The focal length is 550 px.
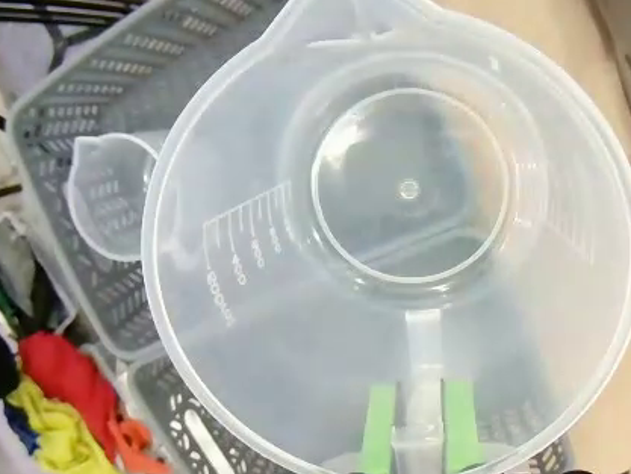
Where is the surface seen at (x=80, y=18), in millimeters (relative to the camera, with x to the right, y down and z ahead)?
(-493, -452, 1013)

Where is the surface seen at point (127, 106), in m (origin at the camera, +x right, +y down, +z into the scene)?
(-0.179, -0.123, 0.492)

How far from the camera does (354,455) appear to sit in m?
0.12

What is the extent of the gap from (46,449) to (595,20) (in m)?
1.73

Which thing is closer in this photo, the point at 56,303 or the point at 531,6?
the point at 531,6

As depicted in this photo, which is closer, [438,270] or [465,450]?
[465,450]

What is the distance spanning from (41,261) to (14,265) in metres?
0.09

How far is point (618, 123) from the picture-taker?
16.27 inches

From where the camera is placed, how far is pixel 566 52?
0.41 metres

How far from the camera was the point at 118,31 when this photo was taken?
0.35 metres

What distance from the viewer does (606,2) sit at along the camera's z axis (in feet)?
1.27

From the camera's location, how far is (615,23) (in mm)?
390

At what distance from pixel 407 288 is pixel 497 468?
9.3cm

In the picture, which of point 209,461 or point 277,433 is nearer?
point 277,433

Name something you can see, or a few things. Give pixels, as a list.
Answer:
- measuring beaker (392, 217)

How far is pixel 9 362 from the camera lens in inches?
53.23

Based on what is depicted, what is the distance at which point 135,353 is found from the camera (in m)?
0.41

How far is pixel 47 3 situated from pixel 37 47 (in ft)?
2.13
